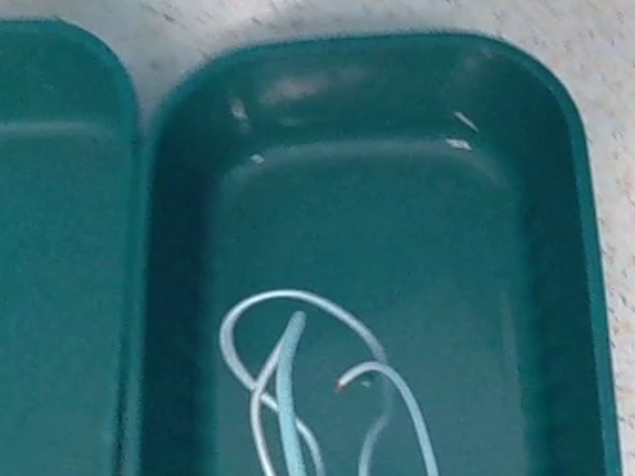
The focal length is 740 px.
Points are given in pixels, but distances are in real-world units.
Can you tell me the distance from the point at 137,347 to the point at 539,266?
0.532 feet

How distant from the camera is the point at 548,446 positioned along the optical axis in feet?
0.934

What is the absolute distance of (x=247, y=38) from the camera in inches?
14.81

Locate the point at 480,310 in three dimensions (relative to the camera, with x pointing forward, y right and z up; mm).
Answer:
(315, 69, -31)

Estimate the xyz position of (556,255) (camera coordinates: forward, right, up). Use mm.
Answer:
(284, 91, -7)

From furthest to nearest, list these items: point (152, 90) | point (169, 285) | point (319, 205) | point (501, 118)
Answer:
point (152, 90) > point (319, 205) > point (501, 118) > point (169, 285)

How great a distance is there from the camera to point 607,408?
0.781 ft

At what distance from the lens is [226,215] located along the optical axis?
339mm

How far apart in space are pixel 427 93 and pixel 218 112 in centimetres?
8.6

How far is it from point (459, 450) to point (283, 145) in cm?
15.5

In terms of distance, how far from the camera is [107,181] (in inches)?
13.82

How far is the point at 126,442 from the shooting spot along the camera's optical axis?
247 millimetres

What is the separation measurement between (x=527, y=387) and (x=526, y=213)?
73 mm

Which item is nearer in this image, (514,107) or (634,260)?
(514,107)

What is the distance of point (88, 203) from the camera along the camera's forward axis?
1.144ft

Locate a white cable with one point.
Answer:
(289, 416)

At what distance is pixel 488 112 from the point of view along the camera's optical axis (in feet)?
1.035

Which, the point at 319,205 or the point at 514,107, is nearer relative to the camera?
the point at 514,107
